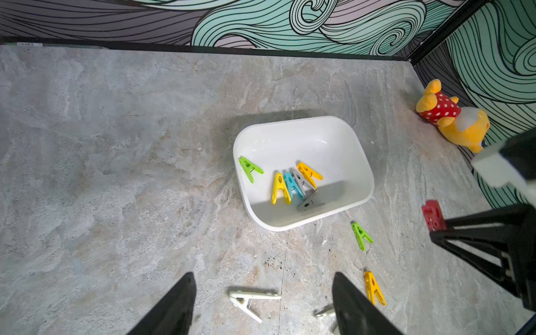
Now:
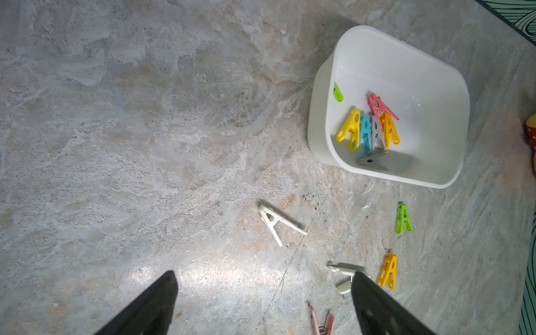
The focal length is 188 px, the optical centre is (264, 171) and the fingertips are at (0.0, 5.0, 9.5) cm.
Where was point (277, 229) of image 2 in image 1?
[254, 307]
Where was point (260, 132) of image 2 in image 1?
[207, 230]
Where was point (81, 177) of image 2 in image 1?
out of view
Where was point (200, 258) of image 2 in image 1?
out of view
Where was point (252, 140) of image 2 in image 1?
[203, 240]
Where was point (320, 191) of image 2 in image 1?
[278, 250]
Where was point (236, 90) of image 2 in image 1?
[176, 208]
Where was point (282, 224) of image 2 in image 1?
[255, 300]
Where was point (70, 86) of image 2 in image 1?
[34, 279]
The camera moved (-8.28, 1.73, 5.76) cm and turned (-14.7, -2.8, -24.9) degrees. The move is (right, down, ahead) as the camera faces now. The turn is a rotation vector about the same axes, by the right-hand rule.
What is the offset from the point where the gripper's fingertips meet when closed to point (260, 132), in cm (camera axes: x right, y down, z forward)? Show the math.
Same point in image 1: (207, 230)
Lens distortion: small
Corrected for the turn = (207, 230) rotated by (14.7, 2.8, 24.9) degrees = (210, 155)
Parallax in x = 210 − 260 = -50 px
Pixels from centre = 210 − 264 = -54 px
Depth = (focal length × move right − pixels from centre × move ahead) / parallax = (188 × (-8.28) − (-54) × 5.76) / (-50) = (-1556.64 − (-311.04)) / (-50) = -1245.6 / (-50) = 24.9 cm
Right of the camera ≈ -0.6 cm
Down from the camera ≈ -4.8 cm
Offset = (right, down, depth) − fingertips = (-0.6, -4.8, 24.9) − (0.0, 5.0, 9.5) = (-0.6, -9.8, 15.4) cm
Would closing now pinch that exact spot? no
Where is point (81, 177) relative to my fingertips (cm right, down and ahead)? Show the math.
Same point in image 1: out of view, so can't triangulate
Estimated depth ≈ 19.9 cm
Right of the camera = (x − centre x) × depth / focal length = (81 − 264) × 19.9 / 188 = -19.4 cm
Down from the camera = (y − centre y) × depth / focal length = (177 − 171) × 19.9 / 188 = 0.6 cm
Offset = (right, down, depth) − fingertips = (-19.4, 0.6, 19.9) − (0.0, 5.0, 9.5) = (-19.4, -4.4, 10.4) cm
Would closing now pinch that exact spot? no
